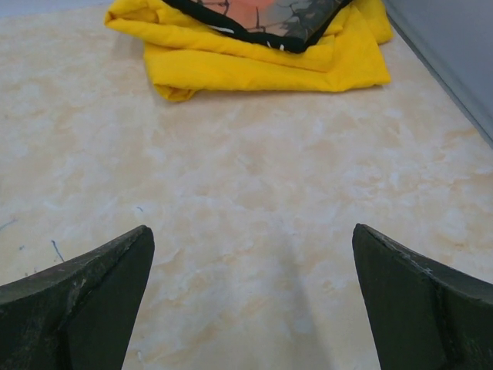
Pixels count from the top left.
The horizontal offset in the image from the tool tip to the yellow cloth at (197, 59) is 5.8 cm to the left.
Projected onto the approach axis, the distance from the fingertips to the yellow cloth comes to 22.4 cm.
